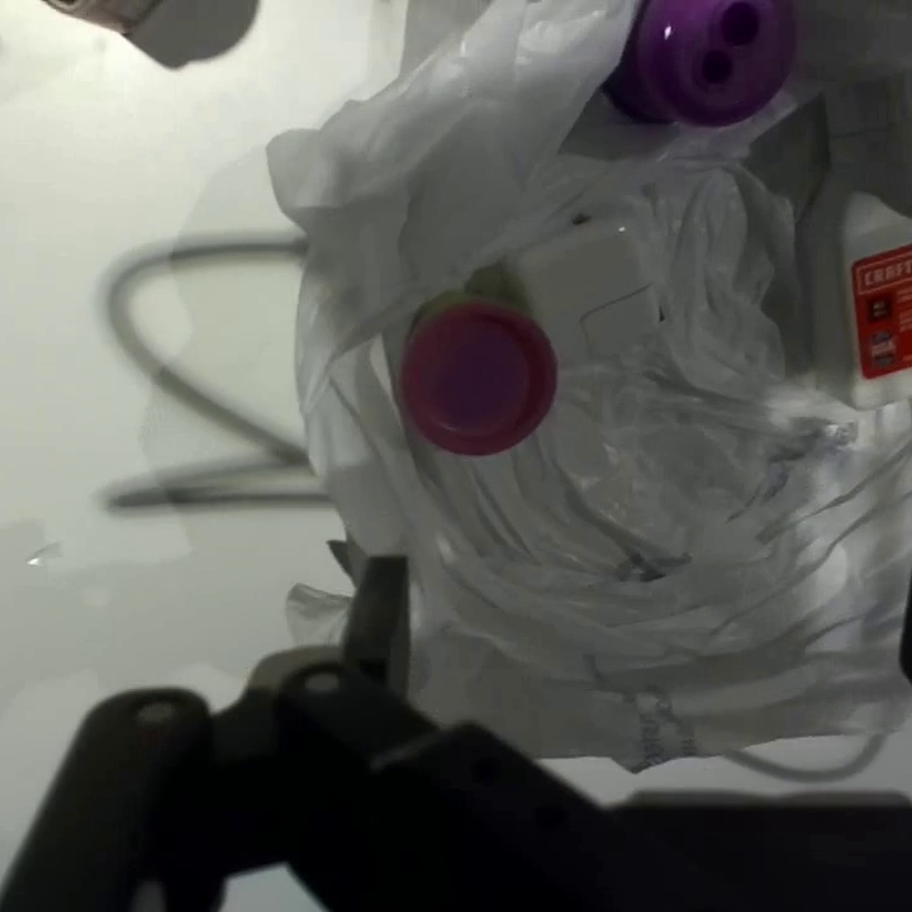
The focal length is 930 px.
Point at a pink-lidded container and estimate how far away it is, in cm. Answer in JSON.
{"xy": [478, 378], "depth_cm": 29.4}
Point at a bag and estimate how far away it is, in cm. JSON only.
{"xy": [709, 635], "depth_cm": 37.2}
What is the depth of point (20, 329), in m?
0.318
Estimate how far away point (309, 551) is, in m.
0.366
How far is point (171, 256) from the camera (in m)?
0.317
